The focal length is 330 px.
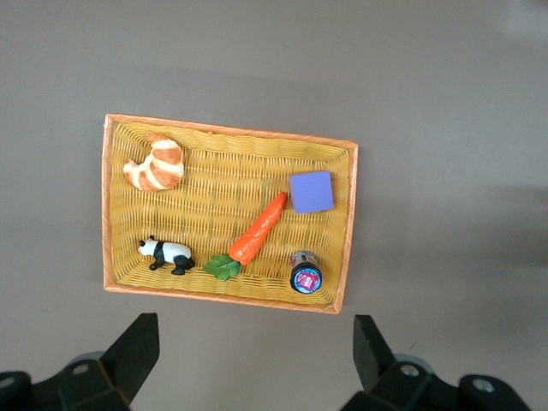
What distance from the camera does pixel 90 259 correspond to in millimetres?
594

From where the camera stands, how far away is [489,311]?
62.3 cm

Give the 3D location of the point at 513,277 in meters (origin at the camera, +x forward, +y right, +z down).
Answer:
(0.615, 0.443, 0.128)

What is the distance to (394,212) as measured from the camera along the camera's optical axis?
1.952 ft

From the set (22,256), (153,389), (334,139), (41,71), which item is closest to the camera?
(334,139)

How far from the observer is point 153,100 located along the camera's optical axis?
22.09 inches

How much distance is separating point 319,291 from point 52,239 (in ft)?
1.586

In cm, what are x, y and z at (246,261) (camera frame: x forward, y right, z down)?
(56.2, -5.2, 8.9)

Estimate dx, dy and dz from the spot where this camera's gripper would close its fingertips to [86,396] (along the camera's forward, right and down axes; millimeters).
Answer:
(-76, -41, -12)

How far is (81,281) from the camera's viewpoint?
59.9 centimetres

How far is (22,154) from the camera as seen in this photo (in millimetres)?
567

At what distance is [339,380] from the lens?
24.98 inches

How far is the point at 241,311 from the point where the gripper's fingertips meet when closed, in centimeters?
46.9

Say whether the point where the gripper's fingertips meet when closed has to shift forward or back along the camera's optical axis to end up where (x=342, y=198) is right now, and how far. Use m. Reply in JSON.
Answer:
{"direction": "forward", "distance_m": 0.373}

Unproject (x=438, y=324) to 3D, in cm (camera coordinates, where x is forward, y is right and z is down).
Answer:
(62.4, 30.7, 21.8)

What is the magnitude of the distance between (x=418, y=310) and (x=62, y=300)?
0.659 metres

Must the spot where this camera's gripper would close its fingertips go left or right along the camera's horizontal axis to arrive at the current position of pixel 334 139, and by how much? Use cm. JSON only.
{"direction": "right", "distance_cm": 9.9}

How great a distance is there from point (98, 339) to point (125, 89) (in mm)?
456

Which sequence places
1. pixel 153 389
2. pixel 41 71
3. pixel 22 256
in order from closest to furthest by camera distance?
1. pixel 41 71
2. pixel 22 256
3. pixel 153 389

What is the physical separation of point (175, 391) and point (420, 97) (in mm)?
704

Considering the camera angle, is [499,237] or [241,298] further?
[499,237]

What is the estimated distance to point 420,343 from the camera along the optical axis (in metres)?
0.628

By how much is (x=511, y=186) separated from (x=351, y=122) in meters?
0.314

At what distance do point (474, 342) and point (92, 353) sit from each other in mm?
722

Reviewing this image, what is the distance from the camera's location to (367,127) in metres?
0.574

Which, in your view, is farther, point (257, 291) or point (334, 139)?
point (257, 291)

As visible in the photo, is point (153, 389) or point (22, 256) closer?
point (22, 256)
